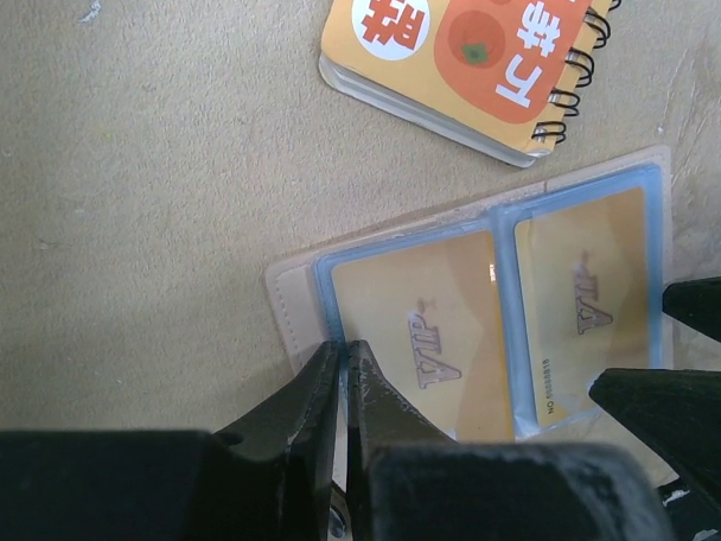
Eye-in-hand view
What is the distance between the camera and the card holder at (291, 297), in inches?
roughly 5.8 in

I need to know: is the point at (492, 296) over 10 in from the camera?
no

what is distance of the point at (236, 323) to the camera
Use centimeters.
roughly 14.5 cm

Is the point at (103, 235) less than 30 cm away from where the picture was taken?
yes

